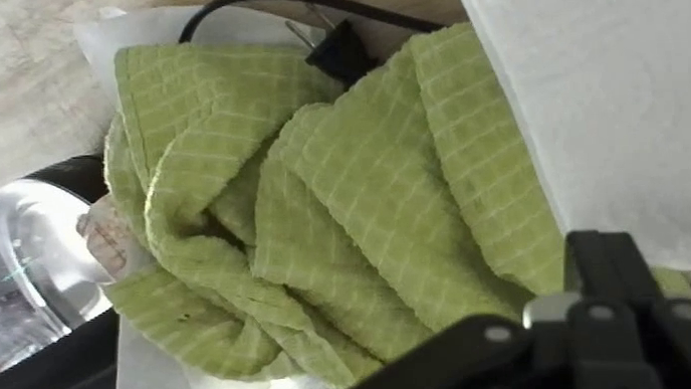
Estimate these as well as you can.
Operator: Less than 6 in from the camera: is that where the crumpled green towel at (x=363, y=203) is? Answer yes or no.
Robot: no
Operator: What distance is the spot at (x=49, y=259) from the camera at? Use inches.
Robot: 20.9 in
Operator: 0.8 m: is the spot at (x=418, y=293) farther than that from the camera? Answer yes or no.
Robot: no
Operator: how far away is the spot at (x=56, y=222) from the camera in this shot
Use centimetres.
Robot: 49.2 cm
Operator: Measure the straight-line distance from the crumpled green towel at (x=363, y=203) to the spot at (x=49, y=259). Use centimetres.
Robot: 29.7 cm
